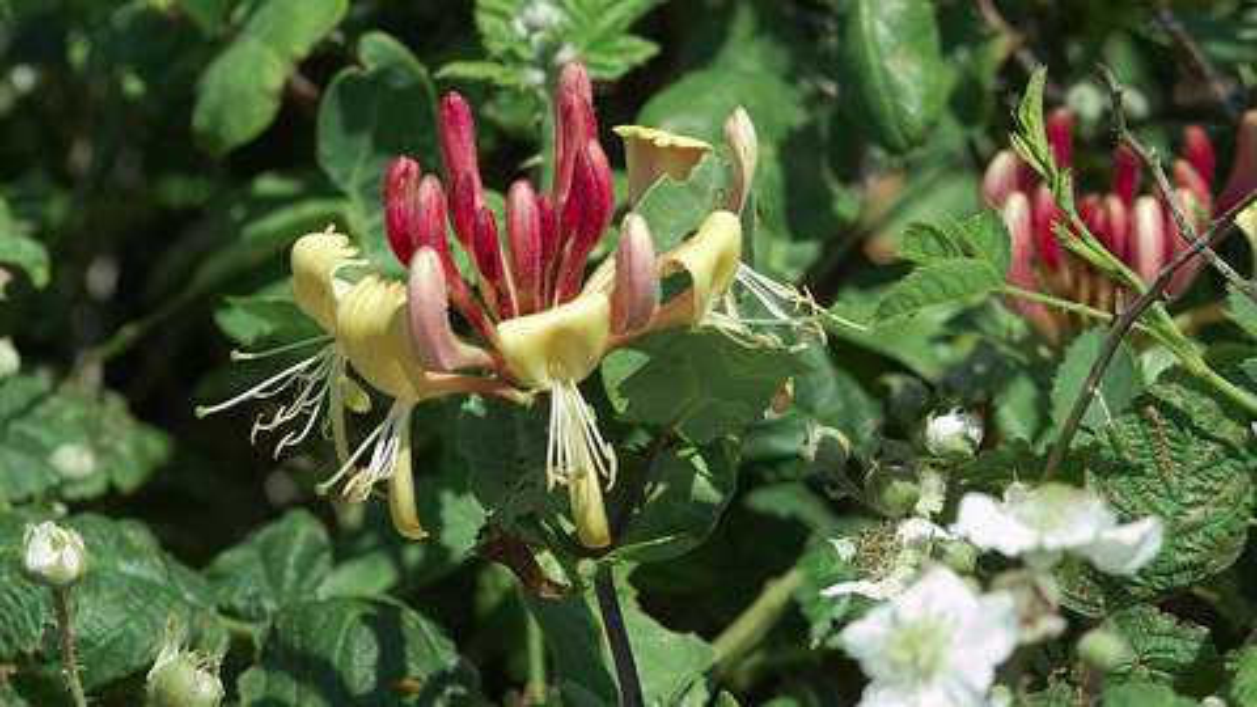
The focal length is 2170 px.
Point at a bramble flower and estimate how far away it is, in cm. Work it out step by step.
Location: (1056, 527)
Endpoints: (959, 514), (1158, 543)
Span in pixels = √((1158 - 959)² + (543 - 514)²) = 201 px
Actual span ≈ 2.1 cm
Depth = focal length × actual span / span in pixels = 2170 × 2.1 / 201 = 22.7 cm
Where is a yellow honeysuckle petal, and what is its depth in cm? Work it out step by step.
Location: (378, 336)
Endpoints: (360, 281), (399, 396)
Span in pixels = √((399 - 360)² + (396 - 281)²) = 121 px
Actual span ≈ 1.4 cm
Depth = focal length × actual span / span in pixels = 2170 × 1.4 / 121 = 25.1 cm
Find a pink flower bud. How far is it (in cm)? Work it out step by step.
Location: (587, 216)
Endpoints: (569, 299), (598, 145)
Span in pixels = √((598 - 569)² + (299 - 145)²) = 157 px
Actual span ≈ 2.0 cm
Depth = focal length × actual span / span in pixels = 2170 × 2.0 / 157 = 27.6 cm
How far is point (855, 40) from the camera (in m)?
0.369
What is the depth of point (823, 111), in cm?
40.3
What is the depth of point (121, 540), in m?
0.329
